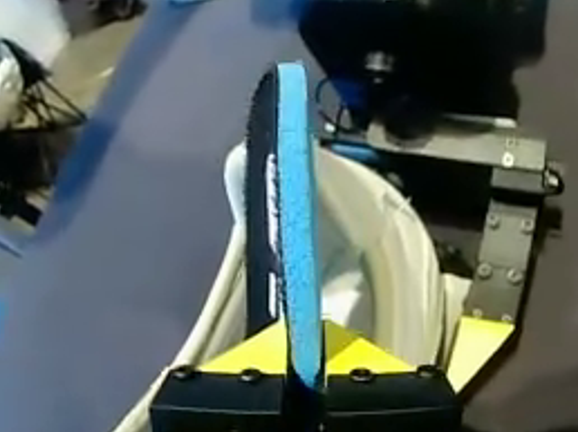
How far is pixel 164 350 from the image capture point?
0.274m

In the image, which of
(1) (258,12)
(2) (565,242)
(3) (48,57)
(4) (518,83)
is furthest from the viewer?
(3) (48,57)

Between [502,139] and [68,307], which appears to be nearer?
[502,139]

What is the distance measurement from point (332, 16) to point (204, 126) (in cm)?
21.9

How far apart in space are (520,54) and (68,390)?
37.4cm

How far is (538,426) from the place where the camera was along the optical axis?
0.163 metres

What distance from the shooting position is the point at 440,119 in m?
0.181

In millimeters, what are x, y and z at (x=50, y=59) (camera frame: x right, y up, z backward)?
(-1652, 1017, -2805)

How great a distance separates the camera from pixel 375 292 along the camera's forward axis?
133 mm

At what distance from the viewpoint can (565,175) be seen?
0.203m

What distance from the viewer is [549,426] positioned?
0.161 metres

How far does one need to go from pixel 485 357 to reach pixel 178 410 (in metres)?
0.119

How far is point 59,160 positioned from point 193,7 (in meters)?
1.893

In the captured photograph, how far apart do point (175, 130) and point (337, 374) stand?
0.310m

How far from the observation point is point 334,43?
0.161m

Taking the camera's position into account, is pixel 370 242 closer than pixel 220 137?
Yes

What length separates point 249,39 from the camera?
0.382m

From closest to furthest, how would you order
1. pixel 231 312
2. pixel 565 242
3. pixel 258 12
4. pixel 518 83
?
pixel 231 312, pixel 565 242, pixel 518 83, pixel 258 12

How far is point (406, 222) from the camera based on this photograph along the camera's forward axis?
13.9cm

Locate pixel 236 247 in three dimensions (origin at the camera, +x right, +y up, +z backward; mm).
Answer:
(-18, -11, -164)

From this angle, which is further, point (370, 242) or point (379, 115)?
point (379, 115)

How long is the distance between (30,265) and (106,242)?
0.110 metres

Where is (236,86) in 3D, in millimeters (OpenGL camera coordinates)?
(-42, 101, -358)
